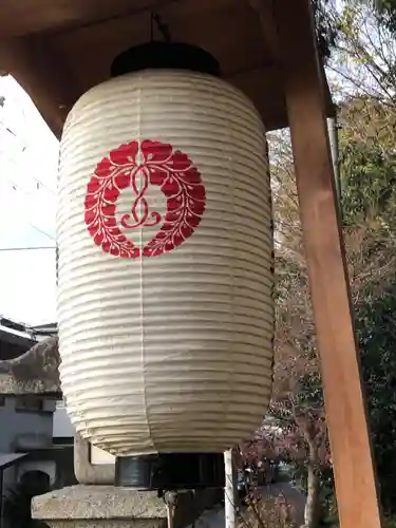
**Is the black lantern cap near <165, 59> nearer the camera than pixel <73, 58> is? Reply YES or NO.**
YES

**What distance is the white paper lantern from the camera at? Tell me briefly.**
It's 6.6 ft away.

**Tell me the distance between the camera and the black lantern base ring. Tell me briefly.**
6.6 ft or so.

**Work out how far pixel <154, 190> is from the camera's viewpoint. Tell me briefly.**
About 6.6 ft from the camera.

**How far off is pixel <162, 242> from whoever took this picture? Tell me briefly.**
6.6 ft, roughly.

